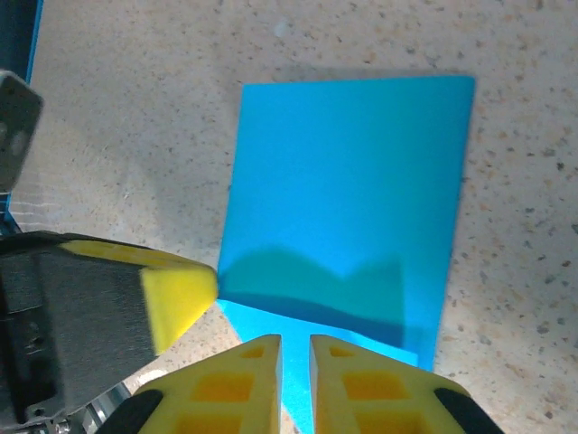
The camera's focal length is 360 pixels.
Relative to where the hand is now, is the blue paper located at x=372, y=190 left or right?
right
Looking at the wrist camera feed, what's the up/down separation between the blue paper located at x=372, y=190 and the gripper's pointing line?
up 1.9 centimeters
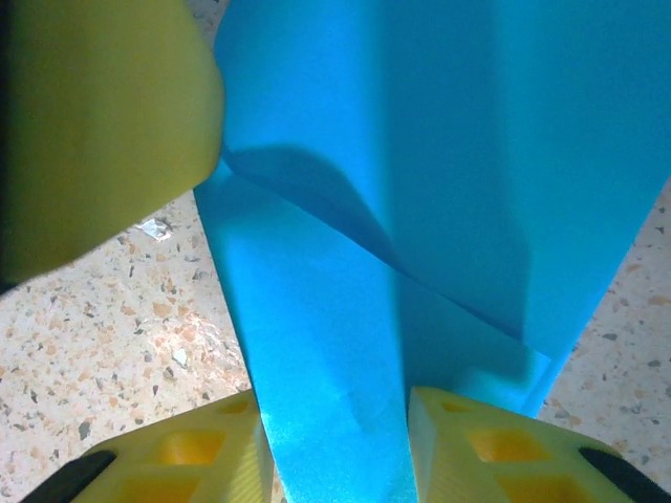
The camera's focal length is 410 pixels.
Relative to where the hand is now, is the blue paper located at x=425, y=203 left or right?
right
Looking at the wrist camera feed, what's the up/down separation between the blue paper located at x=425, y=203 and the gripper's pointing line?
up 4.1 centimeters
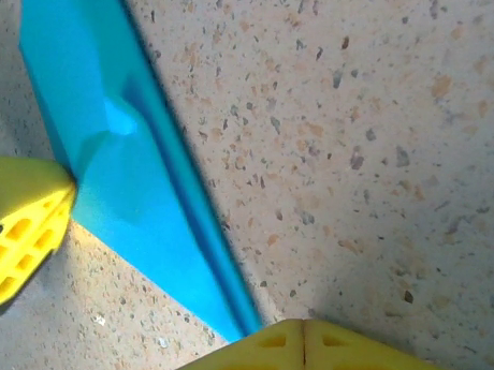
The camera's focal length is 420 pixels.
Relative to where the hand is now, is the blue paper located at x=142, y=198 left or right?
left
Looking at the wrist camera feed, what's the up/down separation between the blue paper located at x=142, y=198 and the gripper's pointing line?
up 0.5 centimeters
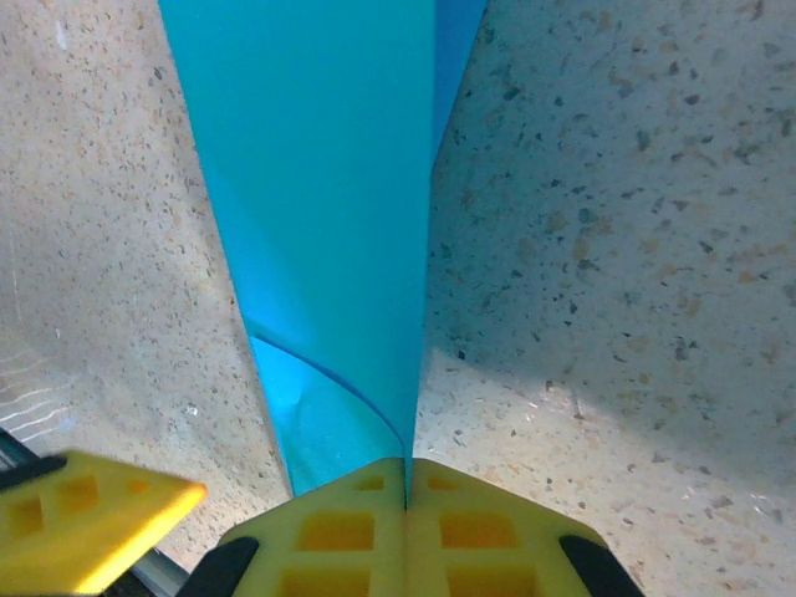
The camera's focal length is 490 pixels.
Relative to where the hand is now, is the blue paper located at x=311, y=96 left or right?
left
Looking at the wrist camera feed, what's the up/down separation between the blue paper located at x=311, y=96 and the gripper's pointing line?
up 6.5 centimeters
